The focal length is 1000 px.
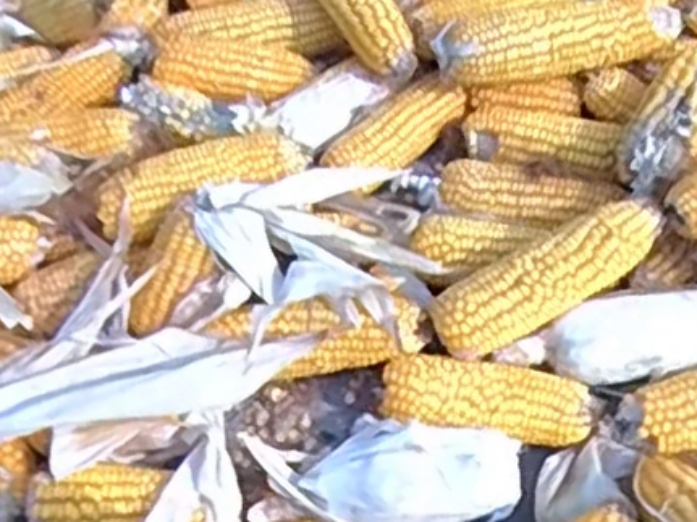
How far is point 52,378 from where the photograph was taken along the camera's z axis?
0.612 metres

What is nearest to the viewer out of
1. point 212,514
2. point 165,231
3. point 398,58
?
point 212,514

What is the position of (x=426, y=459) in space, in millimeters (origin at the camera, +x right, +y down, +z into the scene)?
(45, 116, 584)

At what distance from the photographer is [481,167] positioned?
719mm

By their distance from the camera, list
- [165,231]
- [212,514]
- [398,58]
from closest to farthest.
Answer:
[212,514] < [165,231] < [398,58]

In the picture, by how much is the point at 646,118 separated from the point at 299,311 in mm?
275

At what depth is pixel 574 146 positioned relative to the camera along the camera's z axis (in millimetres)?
723

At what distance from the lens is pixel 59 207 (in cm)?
70.1

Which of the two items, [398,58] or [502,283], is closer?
[502,283]

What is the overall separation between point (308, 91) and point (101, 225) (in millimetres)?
189

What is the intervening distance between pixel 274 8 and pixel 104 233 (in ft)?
0.839

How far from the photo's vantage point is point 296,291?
2.109 feet

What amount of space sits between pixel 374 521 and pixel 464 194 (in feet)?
0.797

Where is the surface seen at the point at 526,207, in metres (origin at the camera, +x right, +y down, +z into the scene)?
(0.125, -0.037, 0.700)

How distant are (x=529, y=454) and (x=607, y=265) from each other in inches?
5.04

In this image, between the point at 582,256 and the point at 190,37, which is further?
the point at 190,37

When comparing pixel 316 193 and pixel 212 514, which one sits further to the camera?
pixel 316 193

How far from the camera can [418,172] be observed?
759mm

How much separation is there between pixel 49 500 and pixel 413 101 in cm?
38.6

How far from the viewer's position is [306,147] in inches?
28.53

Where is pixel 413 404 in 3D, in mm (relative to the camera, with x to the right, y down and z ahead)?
(40, 89, 623)

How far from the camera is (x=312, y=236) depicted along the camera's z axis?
669 millimetres

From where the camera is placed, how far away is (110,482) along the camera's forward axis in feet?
1.964
